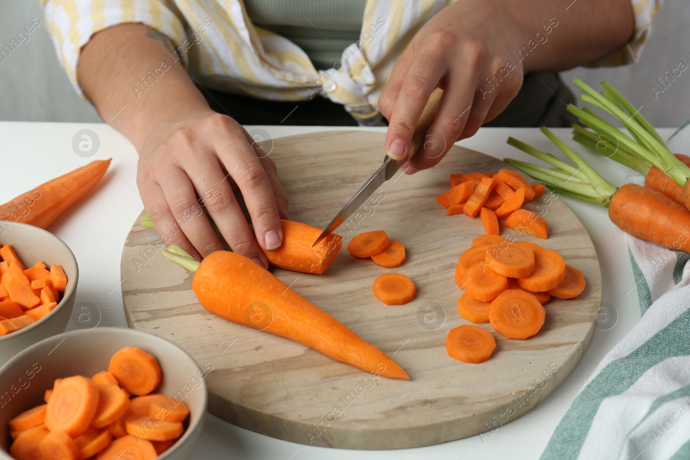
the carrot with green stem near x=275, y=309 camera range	18.6 inches
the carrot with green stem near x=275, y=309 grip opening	1.1 inches
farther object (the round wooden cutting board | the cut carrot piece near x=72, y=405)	The round wooden cutting board
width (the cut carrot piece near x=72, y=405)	1.1 inches
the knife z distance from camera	20.6 inches
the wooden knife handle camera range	21.7 inches
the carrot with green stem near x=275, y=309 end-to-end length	6.6 inches
